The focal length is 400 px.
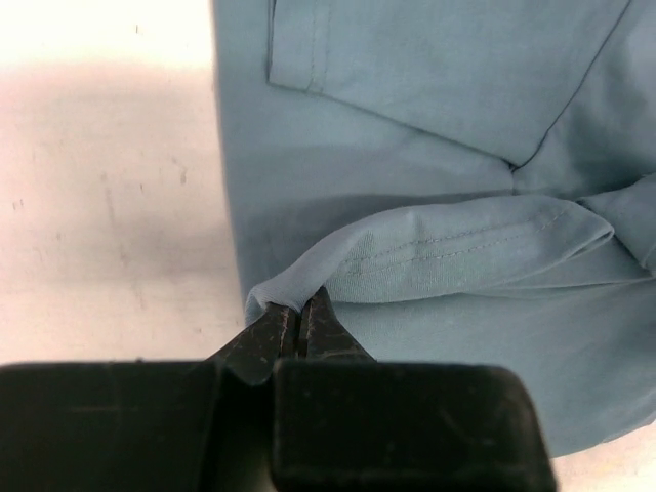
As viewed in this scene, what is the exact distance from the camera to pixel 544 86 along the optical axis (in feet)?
0.605

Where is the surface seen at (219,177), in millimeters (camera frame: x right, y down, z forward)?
(-44, -32, 178)

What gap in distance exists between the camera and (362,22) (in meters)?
0.163

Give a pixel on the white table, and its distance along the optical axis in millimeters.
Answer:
(103, 185), 170 millimeters

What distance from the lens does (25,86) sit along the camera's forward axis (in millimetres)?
155

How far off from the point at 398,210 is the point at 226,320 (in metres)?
0.098

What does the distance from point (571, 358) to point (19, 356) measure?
28.4 cm

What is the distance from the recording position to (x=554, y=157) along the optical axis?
0.195 metres

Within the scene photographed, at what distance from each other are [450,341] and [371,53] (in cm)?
14.1

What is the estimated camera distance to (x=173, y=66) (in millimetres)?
162

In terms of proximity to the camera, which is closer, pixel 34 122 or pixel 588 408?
pixel 34 122

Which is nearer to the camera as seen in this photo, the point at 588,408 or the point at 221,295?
the point at 221,295

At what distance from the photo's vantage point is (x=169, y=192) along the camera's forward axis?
0.176 meters

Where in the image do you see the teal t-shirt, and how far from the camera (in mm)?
(431,123), 182 mm

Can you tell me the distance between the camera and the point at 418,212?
0.170 meters

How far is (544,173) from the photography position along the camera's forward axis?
0.196 m

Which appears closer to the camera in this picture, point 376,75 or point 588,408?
point 376,75

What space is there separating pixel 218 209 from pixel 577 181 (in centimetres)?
17.5

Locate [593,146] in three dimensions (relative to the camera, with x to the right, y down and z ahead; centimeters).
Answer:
(13.2, -5.0, 19.1)
